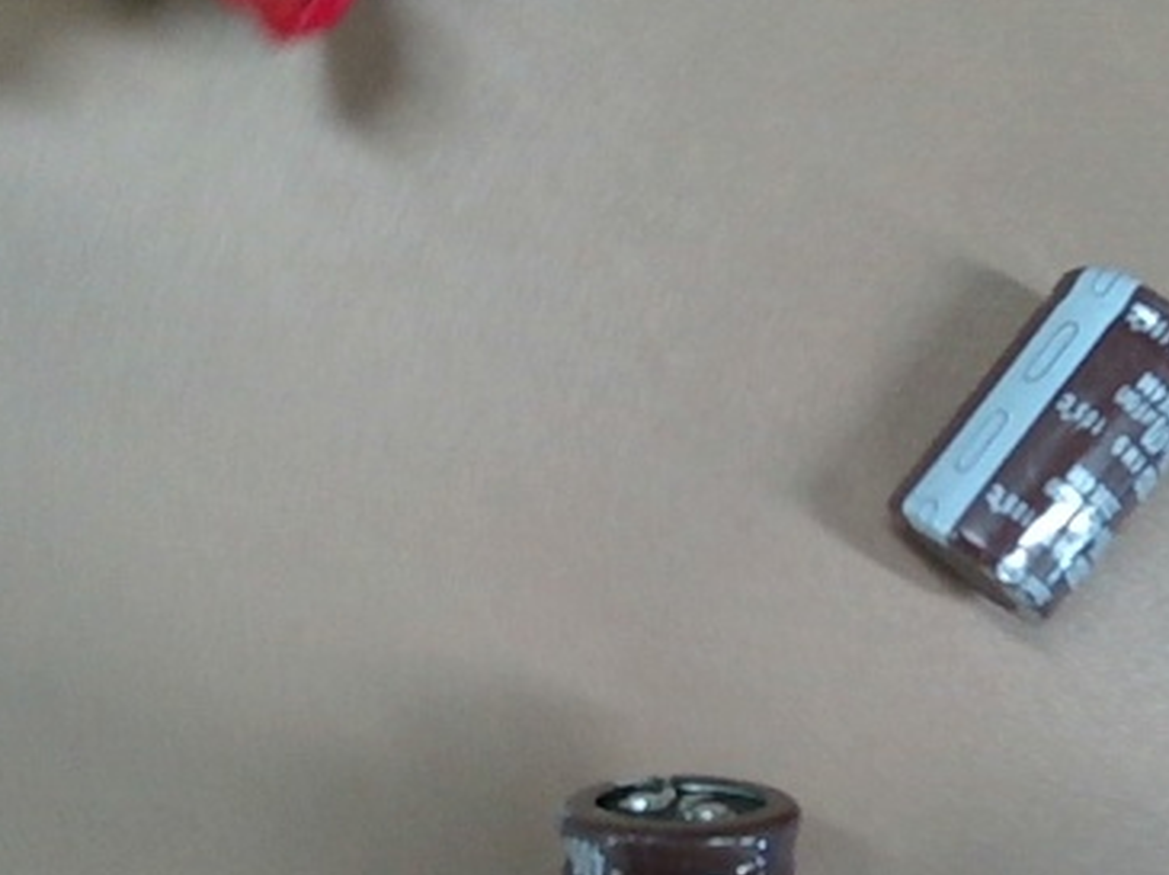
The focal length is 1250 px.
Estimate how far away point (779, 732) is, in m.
0.20
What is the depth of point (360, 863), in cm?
19.3
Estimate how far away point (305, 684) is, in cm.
19.1
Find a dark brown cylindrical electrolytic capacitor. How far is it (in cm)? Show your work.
Location: (1077, 421)
Edges: (984, 378), (1142, 499)
Apparent size = sqrt((1142 - 984)^2 + (499 - 378)^2) = 199 px
Real size: about 2.8 cm
Distance = focal length * real size / apparent size = 1250 * 2.8 / 199 = 17.6 cm
